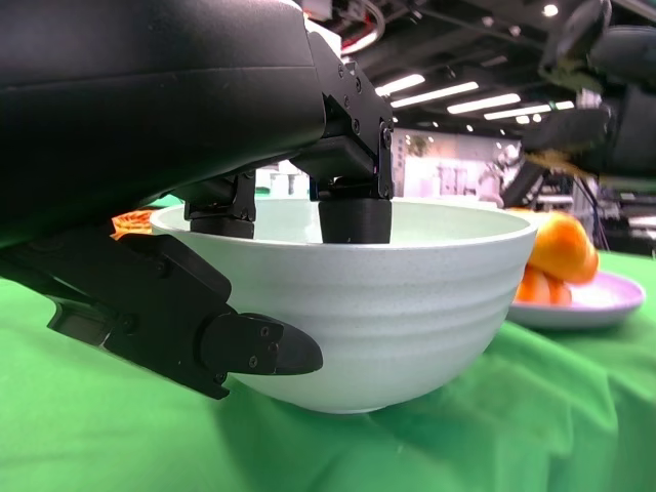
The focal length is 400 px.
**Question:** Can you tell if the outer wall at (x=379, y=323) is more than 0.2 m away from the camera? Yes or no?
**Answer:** No.

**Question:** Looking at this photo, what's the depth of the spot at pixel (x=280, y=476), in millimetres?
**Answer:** 159

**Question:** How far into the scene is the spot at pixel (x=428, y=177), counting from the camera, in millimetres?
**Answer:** 6015

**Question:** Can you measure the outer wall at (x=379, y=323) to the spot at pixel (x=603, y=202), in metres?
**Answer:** 3.001

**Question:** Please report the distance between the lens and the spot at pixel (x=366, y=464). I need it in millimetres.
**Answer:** 166

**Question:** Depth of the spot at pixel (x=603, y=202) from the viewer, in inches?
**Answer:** 101.4

